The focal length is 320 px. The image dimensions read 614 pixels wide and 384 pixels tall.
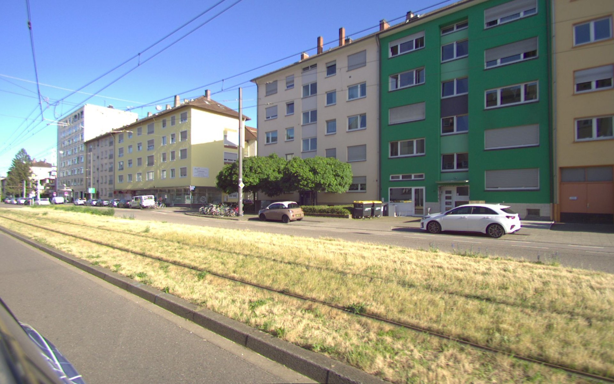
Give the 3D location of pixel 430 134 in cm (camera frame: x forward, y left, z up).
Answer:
(2502, -1003, 430)

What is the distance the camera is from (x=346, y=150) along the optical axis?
98.7ft

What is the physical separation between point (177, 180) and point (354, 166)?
32.7 meters

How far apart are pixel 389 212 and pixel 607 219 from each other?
1316cm

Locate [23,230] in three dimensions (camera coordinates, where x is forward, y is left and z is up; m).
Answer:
(12.92, 11.27, -1.56)

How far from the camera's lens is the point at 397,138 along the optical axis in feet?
87.7

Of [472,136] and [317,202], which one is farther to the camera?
[317,202]

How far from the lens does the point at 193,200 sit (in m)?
48.4

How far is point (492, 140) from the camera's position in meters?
22.3

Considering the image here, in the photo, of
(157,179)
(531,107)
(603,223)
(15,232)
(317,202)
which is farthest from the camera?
(157,179)

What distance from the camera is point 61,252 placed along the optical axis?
7813 mm

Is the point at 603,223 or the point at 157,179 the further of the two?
the point at 157,179

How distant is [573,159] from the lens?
63.6 ft

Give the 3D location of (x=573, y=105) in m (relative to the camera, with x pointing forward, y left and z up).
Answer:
(19.42, -16.54, 5.04)

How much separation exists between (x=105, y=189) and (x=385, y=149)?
226 ft

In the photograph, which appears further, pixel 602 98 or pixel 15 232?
pixel 602 98

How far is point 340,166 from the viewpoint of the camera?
26.3 m

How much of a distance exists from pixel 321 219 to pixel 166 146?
39.4 metres

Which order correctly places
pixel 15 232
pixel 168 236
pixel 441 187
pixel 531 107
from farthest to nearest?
pixel 441 187, pixel 531 107, pixel 15 232, pixel 168 236

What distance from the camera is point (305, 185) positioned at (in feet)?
84.4

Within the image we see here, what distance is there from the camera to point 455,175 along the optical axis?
24187 millimetres

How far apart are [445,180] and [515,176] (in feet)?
14.1

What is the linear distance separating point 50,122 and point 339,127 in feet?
71.9
